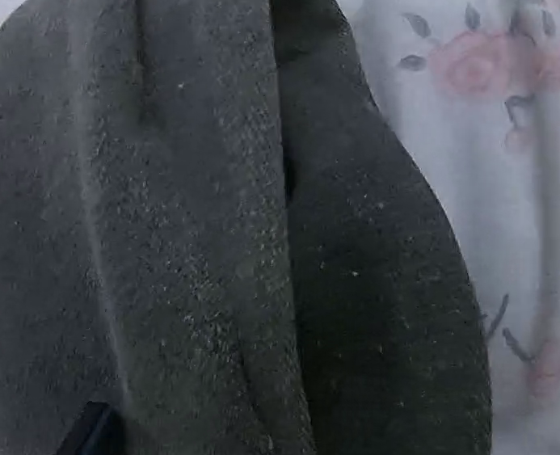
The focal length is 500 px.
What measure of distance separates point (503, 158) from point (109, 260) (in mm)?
92

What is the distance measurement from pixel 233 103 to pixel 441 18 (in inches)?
2.80

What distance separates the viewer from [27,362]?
0.379 ft

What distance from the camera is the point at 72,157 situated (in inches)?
4.35

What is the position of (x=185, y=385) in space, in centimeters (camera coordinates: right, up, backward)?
(-1.8, -3.0, -9.0)

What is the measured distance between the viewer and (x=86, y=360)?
107 millimetres

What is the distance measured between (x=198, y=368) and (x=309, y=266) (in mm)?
30

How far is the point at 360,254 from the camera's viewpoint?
9.7 centimetres

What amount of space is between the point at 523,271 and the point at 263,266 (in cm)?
5.9

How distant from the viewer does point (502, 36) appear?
115 millimetres

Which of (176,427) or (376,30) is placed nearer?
(176,427)

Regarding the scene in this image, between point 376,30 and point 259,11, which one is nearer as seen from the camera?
point 259,11

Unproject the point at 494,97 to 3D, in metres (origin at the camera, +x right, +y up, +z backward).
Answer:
(0.054, 0.034, -0.114)

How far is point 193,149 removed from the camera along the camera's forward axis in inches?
3.78

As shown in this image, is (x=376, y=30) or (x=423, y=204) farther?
(x=376, y=30)

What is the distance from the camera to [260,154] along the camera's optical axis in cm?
9.2

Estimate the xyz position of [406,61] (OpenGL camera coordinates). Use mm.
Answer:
(35, 46, -129)

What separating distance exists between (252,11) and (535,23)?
0.074 metres

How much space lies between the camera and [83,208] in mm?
108

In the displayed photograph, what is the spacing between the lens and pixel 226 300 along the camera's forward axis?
9.1 cm

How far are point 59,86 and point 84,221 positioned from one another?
0.121 ft
